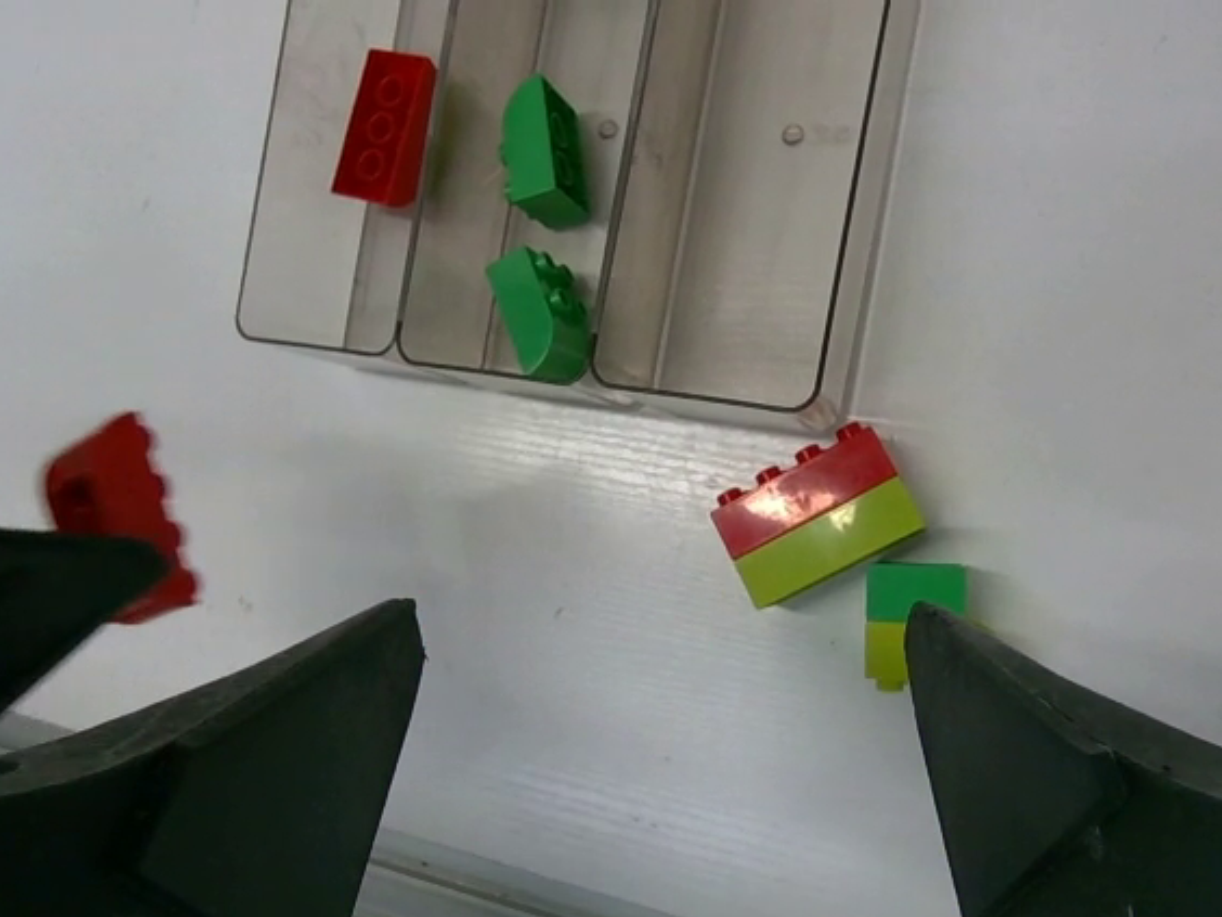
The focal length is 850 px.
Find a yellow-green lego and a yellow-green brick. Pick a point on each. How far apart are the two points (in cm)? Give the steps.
Yellow-green lego: pixel (887, 670), depth ≈ 27.8 cm
Yellow-green brick: pixel (882, 514), depth ≈ 28.1 cm
Difference in the image plane ≈ 5.1 cm
Depth difference = 28.1 − 27.8 = 0.3 cm
Total distance = √(difference in the image plane² + depth difference²) = √(5.1² + 0.3²) = 5.1 cm
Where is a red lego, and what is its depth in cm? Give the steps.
Position in the image: (382, 150)
Edge pixels: (371, 199), (407, 54)
Span in pixels = √((407 − 371)² + (199 − 54)²) = 149 px
Physical span ≈ 6.2 cm
Distance from the camera = focal length × physical span / span in pixels = 850 × 6.2 / 149 = 35.4 cm
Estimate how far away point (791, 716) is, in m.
0.318
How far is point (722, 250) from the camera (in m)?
0.333
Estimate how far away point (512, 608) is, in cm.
35.6
